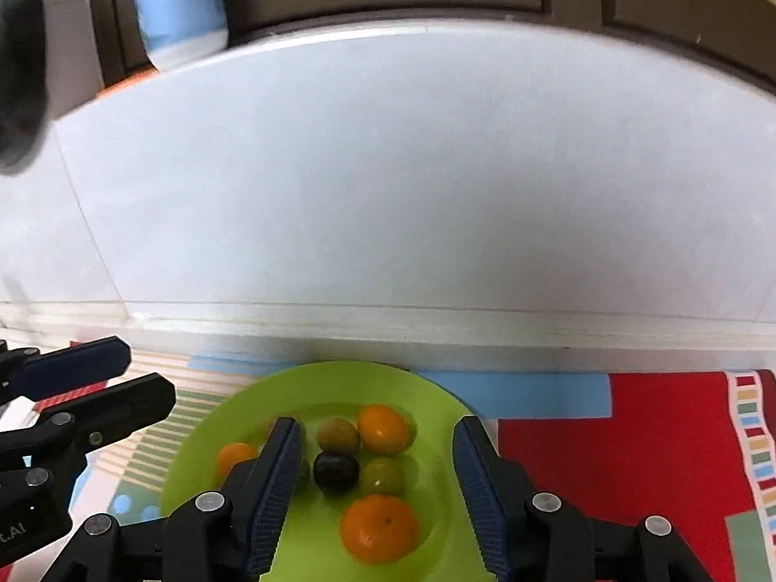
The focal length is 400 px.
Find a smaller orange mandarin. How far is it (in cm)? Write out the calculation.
Location: (385, 429)
Endpoints: (358, 430), (413, 430)
Size in the image = 413 − 358 = 55 px
Real size ≈ 3.5 cm
Depth = focal length × real size / size in the image = 400 × 3.5 / 55 = 25.5 cm
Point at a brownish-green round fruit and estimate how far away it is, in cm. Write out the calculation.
Location: (338, 434)
Endpoints: (316, 432), (359, 438)
Size in the image = √((359 − 316)² + (438 − 432)²) = 43 px
Real size ≈ 2.8 cm
Depth = focal length × real size / size in the image = 400 × 2.8 / 43 = 26.0 cm
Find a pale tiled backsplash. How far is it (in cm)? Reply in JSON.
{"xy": [436, 186], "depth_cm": 21.8}
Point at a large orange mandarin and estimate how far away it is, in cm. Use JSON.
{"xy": [380, 528], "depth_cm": 18.2}
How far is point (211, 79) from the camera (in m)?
0.19
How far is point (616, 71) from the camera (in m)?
0.15
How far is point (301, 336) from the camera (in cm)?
29.5
